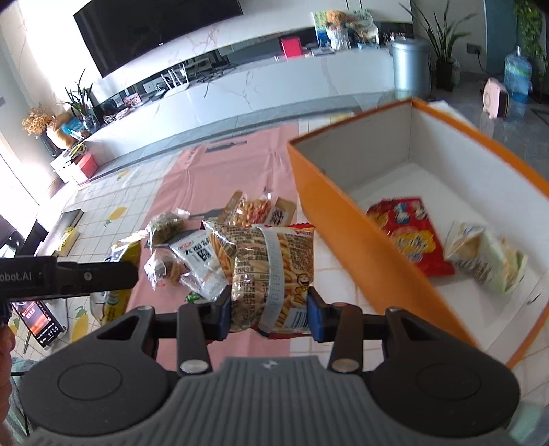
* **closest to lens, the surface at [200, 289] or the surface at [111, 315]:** the surface at [111, 315]
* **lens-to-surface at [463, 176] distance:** 0.277 meters
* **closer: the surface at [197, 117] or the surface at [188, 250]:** the surface at [188, 250]
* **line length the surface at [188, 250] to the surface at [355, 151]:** 0.266 meters
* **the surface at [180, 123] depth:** 1.673 meters
